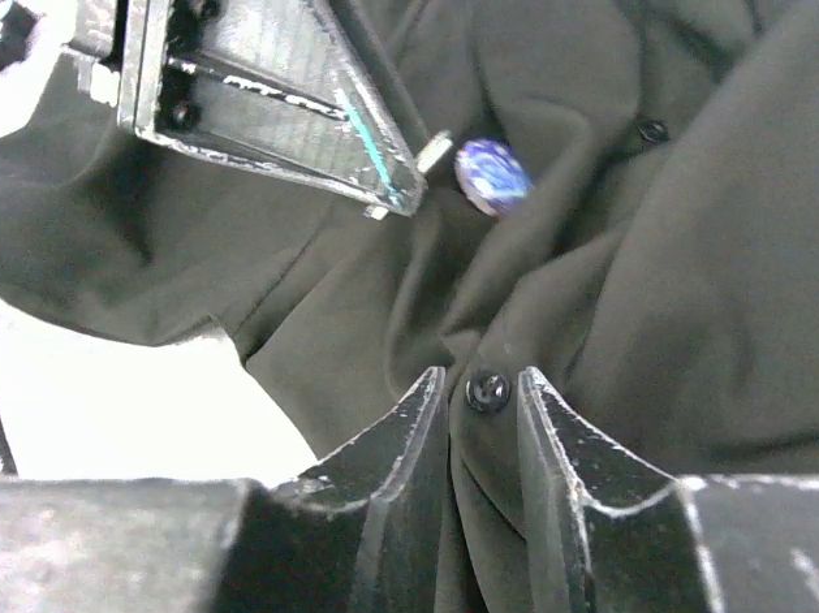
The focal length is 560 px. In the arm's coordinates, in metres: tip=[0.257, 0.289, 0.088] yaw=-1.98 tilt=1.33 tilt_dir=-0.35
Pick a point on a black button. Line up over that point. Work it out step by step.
Black button: at (488, 384)
Going straight down, the gripper lands at: (506, 407)
Offset right in the picture ≈ -0.005 m
Offset up in the picture ≈ 0.007 m
Picture right, in the arm's axes = (cos(yaw), sin(yaw)) = (cos(-1.98), sin(-1.98)) = (-0.398, -0.917)
Picture up, in the arm's axes = (-sin(yaw), cos(yaw)) = (0.917, -0.398)
Move = offset right * picture right + offset up * picture up = -0.005 * (-0.398, -0.917) + 0.007 * (0.917, -0.398) = (0.008, 0.002) m
Goal = tip + move = (0.257, 0.289) + (0.008, 0.002) = (0.265, 0.291) m
Length of the move = sqrt(0.008^2 + 0.002^2) = 0.008 m
Already lined up (within 0.02 m)? 0.008 < 0.02, so yes
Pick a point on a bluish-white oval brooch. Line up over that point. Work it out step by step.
Bluish-white oval brooch: at (492, 178)
Going straight down, the gripper lands at: (506, 407)
Offset right in the picture ≈ -0.009 m
Offset up in the picture ≈ 0.105 m
Picture right, in the arm's axes = (cos(yaw), sin(yaw)) = (cos(-1.98), sin(-1.98)) = (-0.398, -0.917)
Picture up, in the arm's axes = (-sin(yaw), cos(yaw)) = (0.917, -0.398)
Move = offset right * picture right + offset up * picture up = -0.009 * (-0.398, -0.917) + 0.105 * (0.917, -0.398) = (0.100, -0.034) m
Goal = tip + move = (0.257, 0.289) + (0.100, -0.034) = (0.357, 0.255) m
Length of the move = sqrt(0.100^2 + (-0.034)^2) = 0.106 m
Already lined up (within 0.02 m)? 0.106 >= 0.02, so no
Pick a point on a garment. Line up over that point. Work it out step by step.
Garment: at (761, 280)
Going straight down, the gripper lands at: (506, 407)
Offset right in the picture ≈ 0.081 m
Offset up in the picture ≈ 0.035 m
Picture right, in the arm's axes = (cos(yaw), sin(yaw)) = (cos(-1.98), sin(-1.98)) = (-0.398, -0.917)
Picture up, in the arm's axes = (-sin(yaw), cos(yaw)) = (0.917, -0.398)
Move = offset right * picture right + offset up * picture up = 0.081 * (-0.398, -0.917) + 0.035 * (0.917, -0.398) = (0.000, -0.088) m
Goal = tip + move = (0.257, 0.289) + (0.000, -0.088) = (0.257, 0.201) m
Length of the move = sqrt(0.000^2 + (-0.088)^2) = 0.088 m
Already lined up (within 0.02 m)? 0.088 >= 0.02, so no
